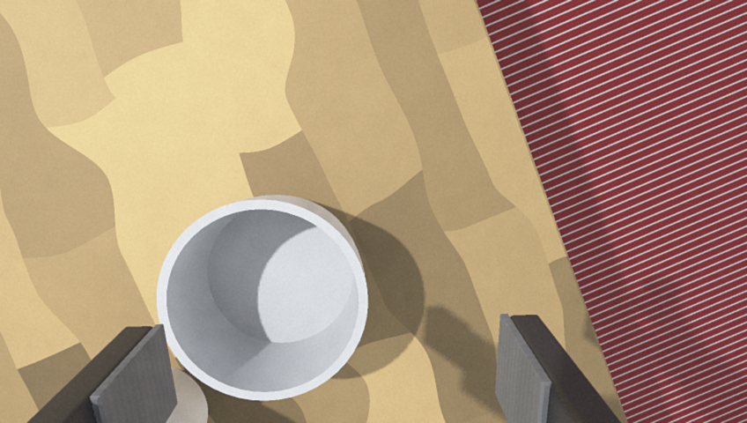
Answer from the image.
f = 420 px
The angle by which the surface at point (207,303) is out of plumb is 5 degrees.
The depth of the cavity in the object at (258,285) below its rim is 0.05 metres.
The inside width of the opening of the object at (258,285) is 0.09 metres.
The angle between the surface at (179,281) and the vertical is 1 degree.
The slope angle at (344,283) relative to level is 0 degrees.
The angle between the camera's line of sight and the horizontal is 82 degrees.
